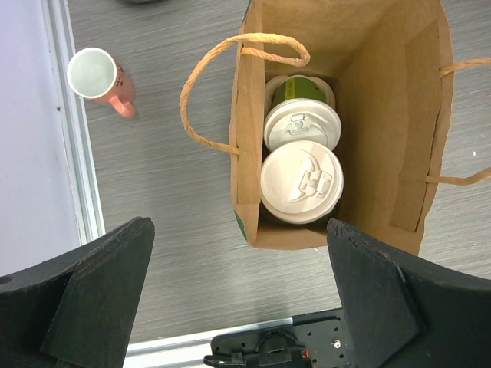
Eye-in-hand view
Q1. How far should I advance the hand so its fingertips are level with the bag located at <383, 115>?
A1. 14.8 cm

Q2. To center the gripper on the bag located at <383, 115>, go left or right?
A2. Right

